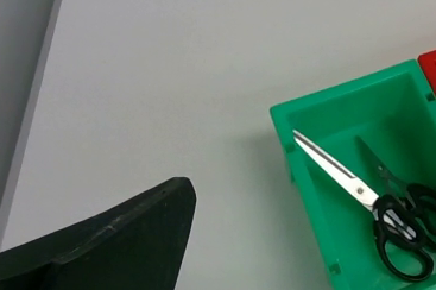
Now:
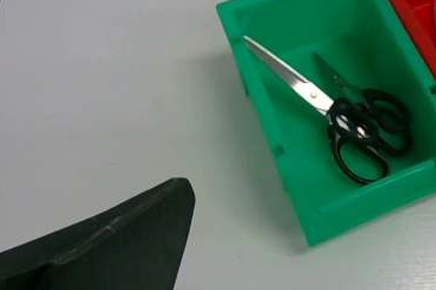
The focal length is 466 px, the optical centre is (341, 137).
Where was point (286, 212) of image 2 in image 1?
out of view
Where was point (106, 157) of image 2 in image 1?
hidden
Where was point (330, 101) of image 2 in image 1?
[376, 196]
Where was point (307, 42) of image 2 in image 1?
[351, 127]
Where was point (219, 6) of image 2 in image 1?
[272, 109]
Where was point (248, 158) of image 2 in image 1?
[293, 247]
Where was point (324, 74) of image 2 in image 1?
[368, 161]
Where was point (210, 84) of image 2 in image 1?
[254, 167]
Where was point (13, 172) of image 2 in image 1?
hidden
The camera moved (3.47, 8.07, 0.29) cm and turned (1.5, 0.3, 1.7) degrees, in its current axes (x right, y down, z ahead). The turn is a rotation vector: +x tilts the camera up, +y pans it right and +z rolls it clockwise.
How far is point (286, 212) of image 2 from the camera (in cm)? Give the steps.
In image 1: out of view, so can't triangulate
Depth ≈ 34.5 cm
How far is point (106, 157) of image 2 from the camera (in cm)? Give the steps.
In image 1: hidden, so can't triangulate
Depth ≈ 35.8 cm
